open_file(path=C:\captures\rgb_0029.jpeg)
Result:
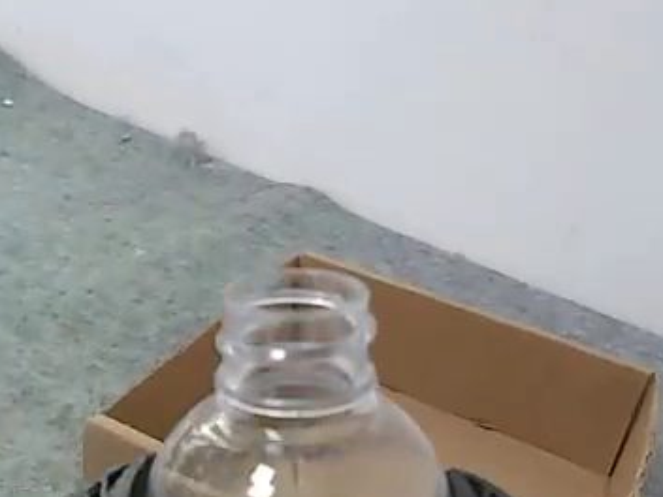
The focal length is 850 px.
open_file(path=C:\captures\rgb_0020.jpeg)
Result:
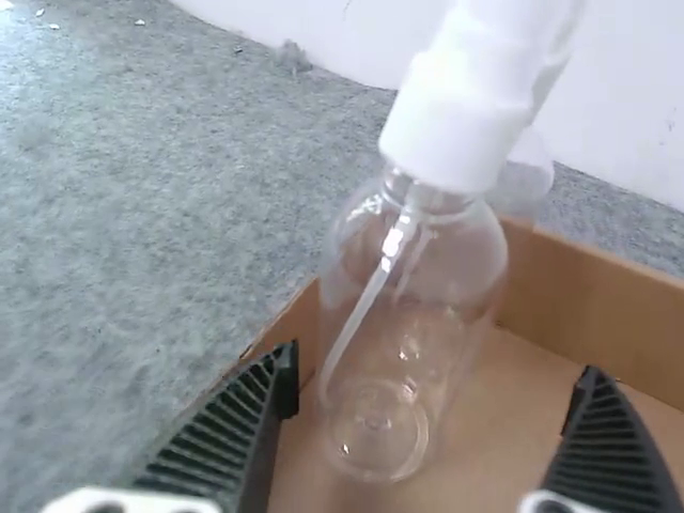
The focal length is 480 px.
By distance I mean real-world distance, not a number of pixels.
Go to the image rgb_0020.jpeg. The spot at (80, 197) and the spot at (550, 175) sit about 27.1 centimetres from each other.
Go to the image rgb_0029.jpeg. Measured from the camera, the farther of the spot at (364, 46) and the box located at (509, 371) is the spot at (364, 46).
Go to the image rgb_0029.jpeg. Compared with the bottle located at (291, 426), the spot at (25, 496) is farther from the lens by 18.3 centimetres.
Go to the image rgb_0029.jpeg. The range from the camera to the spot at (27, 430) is 32.3 centimetres.
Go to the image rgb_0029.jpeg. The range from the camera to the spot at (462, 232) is 52.9 centimetres.
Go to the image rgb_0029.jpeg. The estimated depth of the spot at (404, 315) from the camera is 36.7 centimetres.
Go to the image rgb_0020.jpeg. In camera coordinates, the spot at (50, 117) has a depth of 30.6 centimetres.
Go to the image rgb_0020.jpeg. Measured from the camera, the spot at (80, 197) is 24.9 centimetres away.
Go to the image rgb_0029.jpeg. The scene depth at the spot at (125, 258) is 45.9 centimetres.
